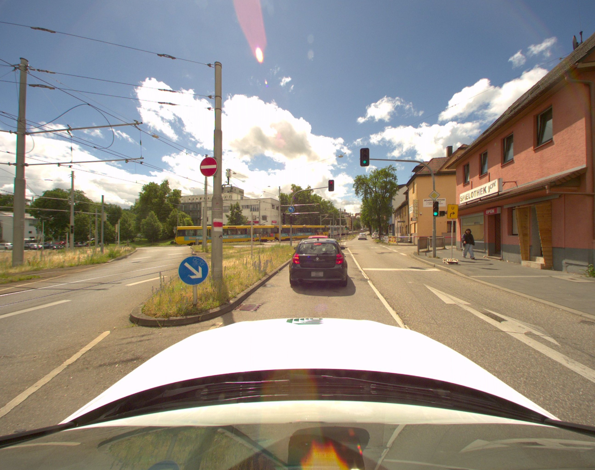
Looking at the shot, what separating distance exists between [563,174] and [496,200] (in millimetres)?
3011

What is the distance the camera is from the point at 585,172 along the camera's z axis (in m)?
7.06

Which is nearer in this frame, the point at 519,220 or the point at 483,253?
the point at 519,220

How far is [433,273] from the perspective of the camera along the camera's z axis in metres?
8.44

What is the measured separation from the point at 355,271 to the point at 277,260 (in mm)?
3806

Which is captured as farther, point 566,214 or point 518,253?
point 518,253

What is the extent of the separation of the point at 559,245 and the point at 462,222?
8163 mm

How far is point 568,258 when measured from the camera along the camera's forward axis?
7.65 m

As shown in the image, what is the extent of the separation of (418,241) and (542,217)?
6.06 m

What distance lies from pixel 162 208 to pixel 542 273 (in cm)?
8197

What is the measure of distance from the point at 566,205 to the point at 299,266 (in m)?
9.51

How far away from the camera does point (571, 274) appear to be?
282 inches

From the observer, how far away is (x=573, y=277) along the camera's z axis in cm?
680

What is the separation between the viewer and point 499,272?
25.8 feet

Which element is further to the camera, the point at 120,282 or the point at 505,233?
the point at 505,233

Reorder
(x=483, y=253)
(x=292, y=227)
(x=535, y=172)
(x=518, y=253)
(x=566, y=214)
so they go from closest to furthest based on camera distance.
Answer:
1. (x=566, y=214)
2. (x=535, y=172)
3. (x=518, y=253)
4. (x=483, y=253)
5. (x=292, y=227)

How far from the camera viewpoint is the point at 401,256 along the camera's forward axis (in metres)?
14.3

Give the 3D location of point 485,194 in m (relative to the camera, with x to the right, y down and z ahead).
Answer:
(9.22, -1.97, 11.17)

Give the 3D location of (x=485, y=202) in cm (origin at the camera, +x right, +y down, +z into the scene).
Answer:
(917, -155, 1110)

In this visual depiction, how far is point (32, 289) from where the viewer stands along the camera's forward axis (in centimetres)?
689

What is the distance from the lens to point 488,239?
12.4 metres

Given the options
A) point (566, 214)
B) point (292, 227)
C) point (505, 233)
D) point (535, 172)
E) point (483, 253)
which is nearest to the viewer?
point (566, 214)

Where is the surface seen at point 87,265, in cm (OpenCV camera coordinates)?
(-1185, 175, 1231)
